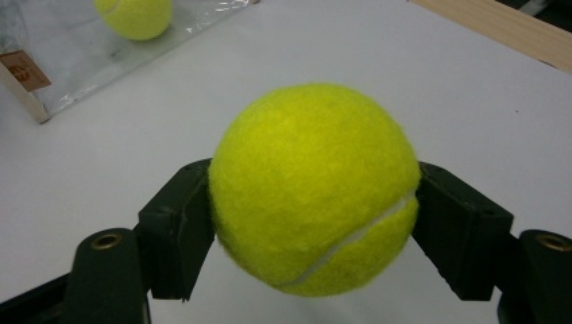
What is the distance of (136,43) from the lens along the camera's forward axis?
11.86 inches

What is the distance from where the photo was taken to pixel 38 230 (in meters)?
0.210

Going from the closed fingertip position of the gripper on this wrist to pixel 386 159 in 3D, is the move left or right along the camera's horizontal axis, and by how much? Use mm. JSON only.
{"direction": "right", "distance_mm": 17}

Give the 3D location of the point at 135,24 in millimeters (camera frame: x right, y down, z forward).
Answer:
(-138, -126, 269)

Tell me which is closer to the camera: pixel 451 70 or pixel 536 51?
pixel 451 70

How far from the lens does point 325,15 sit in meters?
0.310

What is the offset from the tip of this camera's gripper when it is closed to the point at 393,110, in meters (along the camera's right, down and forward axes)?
(0.082, -0.050, 0.136)

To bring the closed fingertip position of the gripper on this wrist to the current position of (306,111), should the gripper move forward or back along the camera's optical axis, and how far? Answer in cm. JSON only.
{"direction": "back", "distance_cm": 3.5}

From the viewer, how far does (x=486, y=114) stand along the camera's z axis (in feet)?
0.794

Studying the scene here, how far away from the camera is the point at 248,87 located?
0.267 m

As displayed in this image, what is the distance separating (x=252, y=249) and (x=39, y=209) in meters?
0.225

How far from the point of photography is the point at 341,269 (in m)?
0.075

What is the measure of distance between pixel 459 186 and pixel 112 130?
0.857ft

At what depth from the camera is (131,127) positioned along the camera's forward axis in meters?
0.251

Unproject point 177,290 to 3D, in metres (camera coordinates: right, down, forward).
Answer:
(-0.026, 0.031, 0.070)

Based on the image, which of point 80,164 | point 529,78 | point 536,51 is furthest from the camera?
point 536,51

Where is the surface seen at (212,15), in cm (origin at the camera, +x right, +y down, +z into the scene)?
(-8.0, -15.9, 31.8)

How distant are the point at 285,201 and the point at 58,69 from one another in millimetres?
328

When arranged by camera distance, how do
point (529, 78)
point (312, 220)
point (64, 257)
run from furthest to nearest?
1. point (529, 78)
2. point (64, 257)
3. point (312, 220)

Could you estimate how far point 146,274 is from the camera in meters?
0.070

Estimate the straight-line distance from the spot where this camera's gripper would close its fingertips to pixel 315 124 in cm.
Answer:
4.1

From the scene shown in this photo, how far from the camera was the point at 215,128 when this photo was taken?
0.246 m

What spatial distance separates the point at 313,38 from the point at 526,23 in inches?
9.48

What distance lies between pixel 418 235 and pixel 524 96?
0.240 metres

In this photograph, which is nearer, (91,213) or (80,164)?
(91,213)

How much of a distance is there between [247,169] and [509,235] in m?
0.064

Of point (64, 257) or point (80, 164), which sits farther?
point (80, 164)
